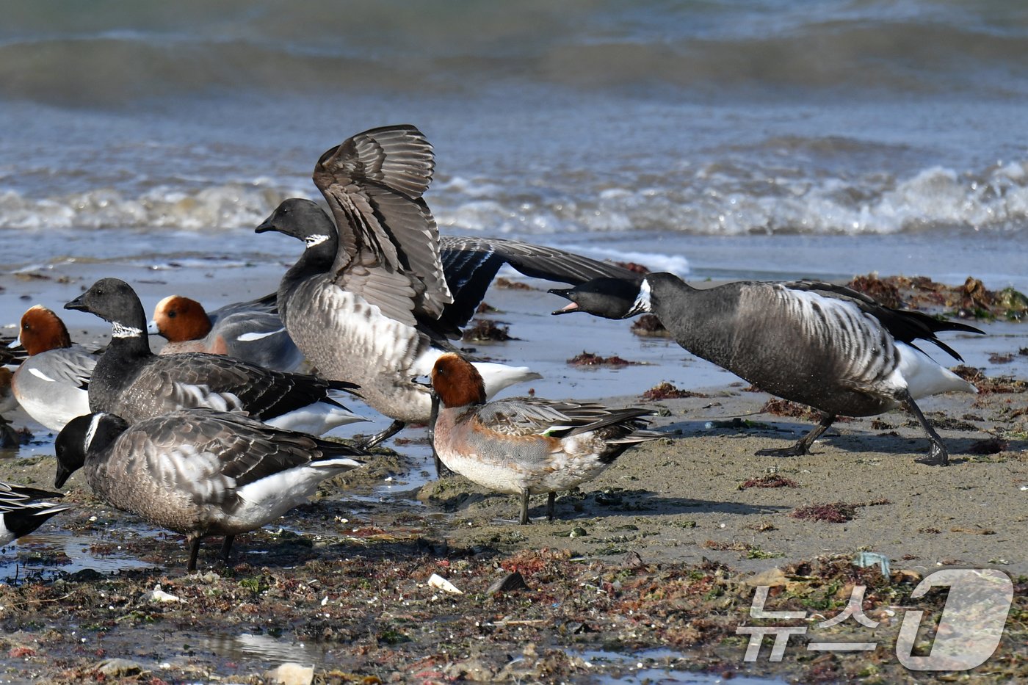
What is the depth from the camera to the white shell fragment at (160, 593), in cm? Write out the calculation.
Edge pixels: (155, 586), (180, 602)
Physical size across the line of sight ≈ 12.5 cm
Size in the image = √((180 - 155)² + (602 - 586)²) = 30 px
Focal length ≈ 2450 px
Depth = focal length · physical size / size in the image = 2450 · 12.5 / 30 = 1020.8 cm
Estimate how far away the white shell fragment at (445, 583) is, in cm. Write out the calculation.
Edge pixels: (428, 578), (462, 594)
Physical size across the line of sight ≈ 16.0 cm
Size in the image = √((462 - 428)² + (594 - 578)²) = 38 px
Depth = focal length · physical size / size in the image = 2450 · 16.0 / 38 = 1031.6 cm
